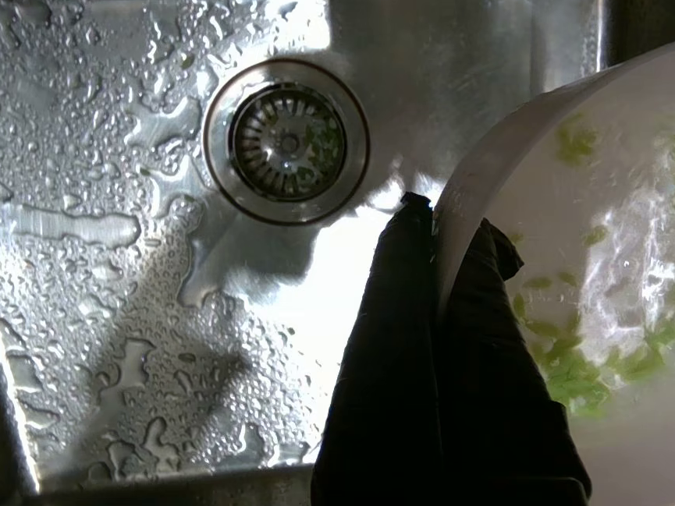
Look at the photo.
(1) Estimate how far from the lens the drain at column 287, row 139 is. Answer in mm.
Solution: 385 mm.
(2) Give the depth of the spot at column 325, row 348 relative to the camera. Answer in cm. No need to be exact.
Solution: 43 cm.
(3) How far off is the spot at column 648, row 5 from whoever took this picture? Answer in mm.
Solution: 303 mm.
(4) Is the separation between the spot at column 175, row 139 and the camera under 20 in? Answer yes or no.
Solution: Yes.
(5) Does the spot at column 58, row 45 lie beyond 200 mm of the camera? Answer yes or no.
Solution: Yes.
